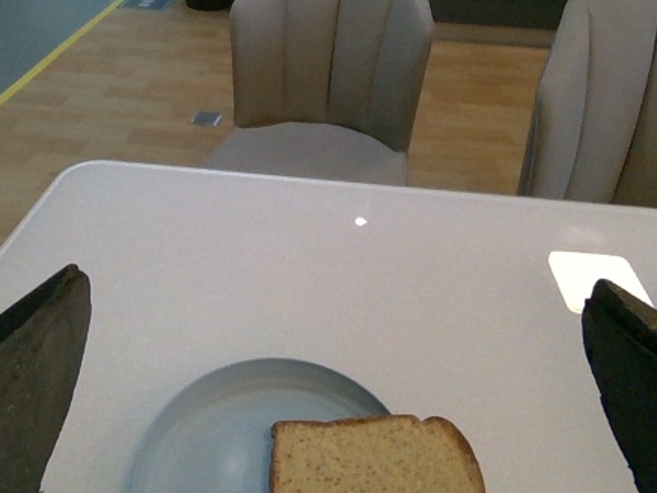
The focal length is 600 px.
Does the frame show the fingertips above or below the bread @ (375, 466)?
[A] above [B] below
[A] above
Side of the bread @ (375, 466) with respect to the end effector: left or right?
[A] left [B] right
[B] right
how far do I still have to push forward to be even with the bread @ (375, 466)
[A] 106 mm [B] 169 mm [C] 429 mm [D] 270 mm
[B] 169 mm
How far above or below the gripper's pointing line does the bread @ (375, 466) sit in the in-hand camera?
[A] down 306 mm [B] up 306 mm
[A] down 306 mm
